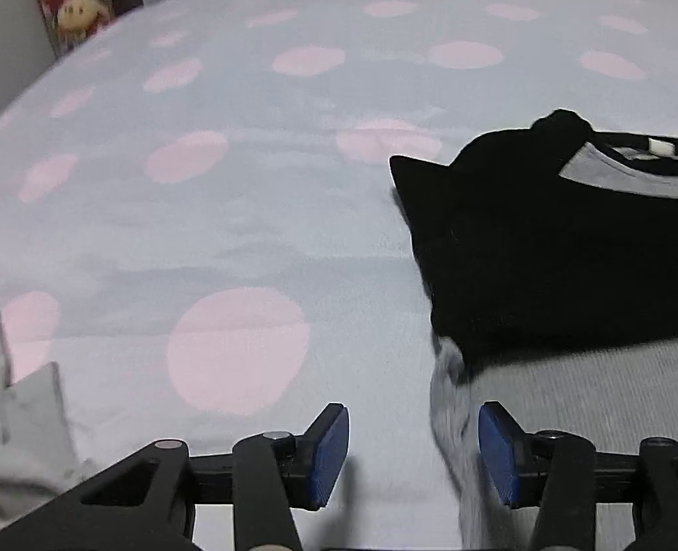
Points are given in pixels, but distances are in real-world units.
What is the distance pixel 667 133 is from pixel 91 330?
1.350ft

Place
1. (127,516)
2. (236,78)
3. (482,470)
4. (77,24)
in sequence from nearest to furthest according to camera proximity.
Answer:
(127,516) → (482,470) → (236,78) → (77,24)

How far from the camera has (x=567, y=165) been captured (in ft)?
0.898

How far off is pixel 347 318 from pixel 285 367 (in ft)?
0.121

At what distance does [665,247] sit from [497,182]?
101 millimetres

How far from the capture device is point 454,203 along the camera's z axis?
0.855ft

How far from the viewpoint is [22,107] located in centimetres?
55.7

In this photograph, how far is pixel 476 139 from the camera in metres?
0.295

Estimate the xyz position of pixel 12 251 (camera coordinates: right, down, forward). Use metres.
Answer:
(-0.246, -0.022, 0.315)

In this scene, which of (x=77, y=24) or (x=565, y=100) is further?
(x=77, y=24)

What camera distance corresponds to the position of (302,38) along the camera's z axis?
498 millimetres

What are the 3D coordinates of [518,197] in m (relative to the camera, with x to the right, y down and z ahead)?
(0.097, -0.044, 0.260)

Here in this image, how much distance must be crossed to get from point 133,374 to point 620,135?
33.0cm

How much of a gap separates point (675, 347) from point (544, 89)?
0.849 ft

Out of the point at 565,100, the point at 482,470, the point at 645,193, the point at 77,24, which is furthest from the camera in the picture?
the point at 77,24

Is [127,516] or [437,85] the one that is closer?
[127,516]

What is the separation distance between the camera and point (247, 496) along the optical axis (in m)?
0.081

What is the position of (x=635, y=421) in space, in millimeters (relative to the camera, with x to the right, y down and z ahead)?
(118, 58, 169)

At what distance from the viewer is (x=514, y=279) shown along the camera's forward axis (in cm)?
22.0

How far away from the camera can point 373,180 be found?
0.298 meters

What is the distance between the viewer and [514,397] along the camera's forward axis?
0.186 metres

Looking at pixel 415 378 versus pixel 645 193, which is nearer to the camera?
pixel 415 378

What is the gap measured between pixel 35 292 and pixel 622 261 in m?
0.341
